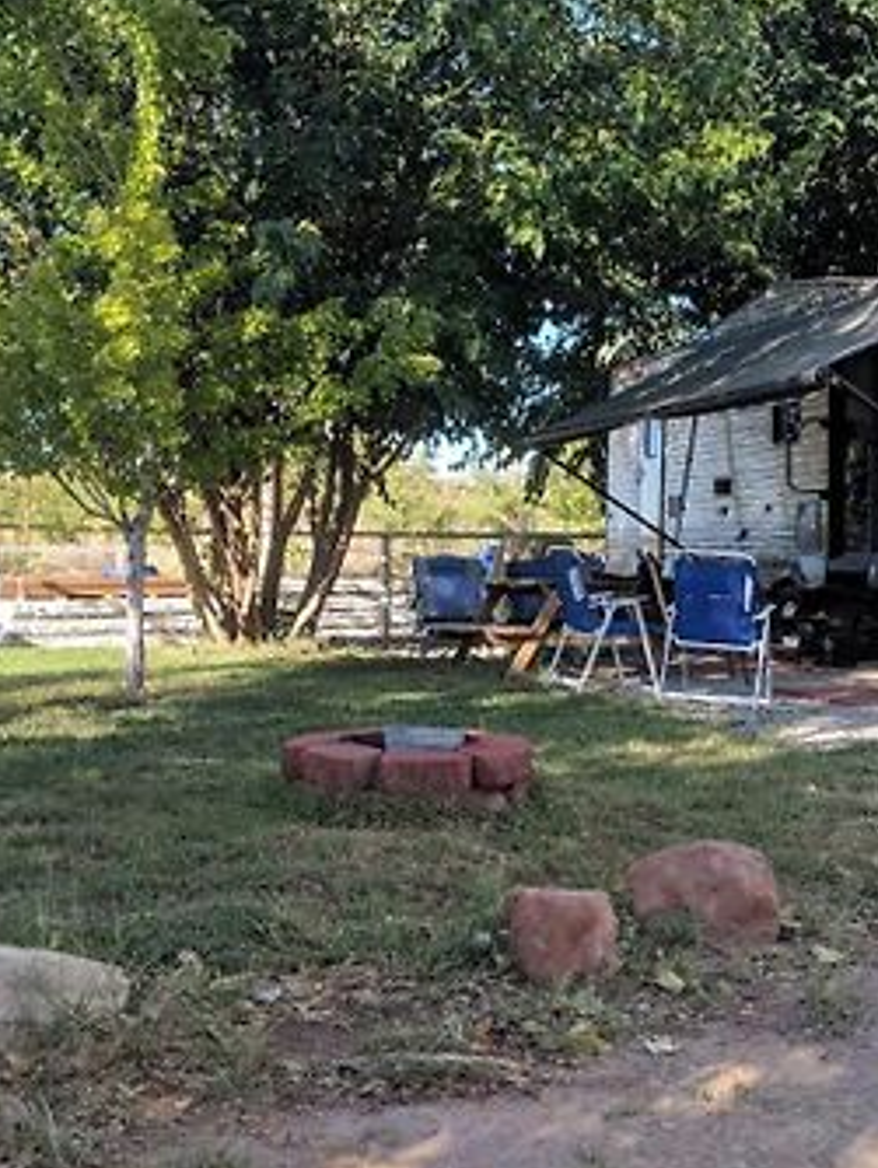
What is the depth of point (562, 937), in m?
4.457
